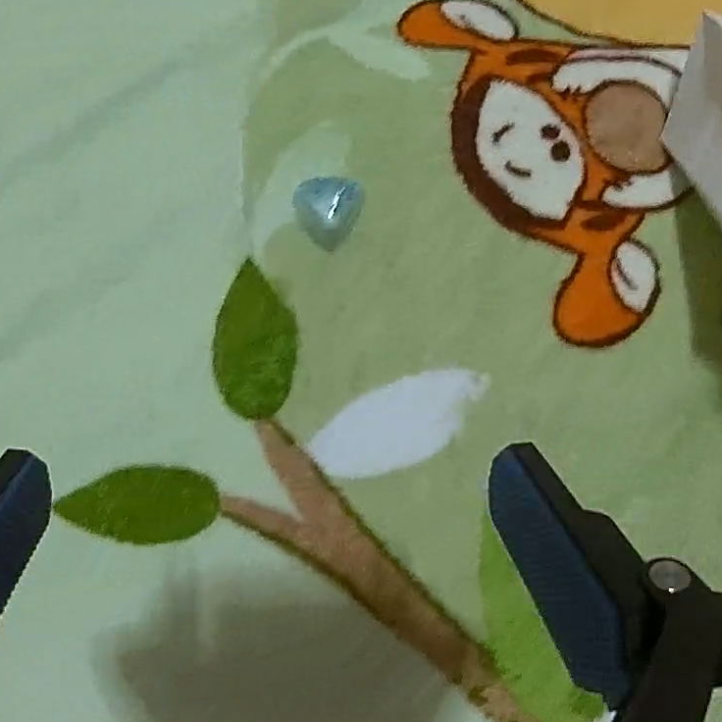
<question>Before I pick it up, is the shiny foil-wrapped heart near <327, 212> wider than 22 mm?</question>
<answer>Yes</answer>
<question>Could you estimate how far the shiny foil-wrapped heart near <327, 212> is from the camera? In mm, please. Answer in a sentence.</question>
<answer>By my estimate, the shiny foil-wrapped heart near <327, 212> is 335 mm from the camera.</answer>
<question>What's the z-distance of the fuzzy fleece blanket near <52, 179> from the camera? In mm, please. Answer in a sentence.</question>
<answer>In this image, the depth of the fuzzy fleece blanket near <52, 179> is roughly 382 mm.</answer>
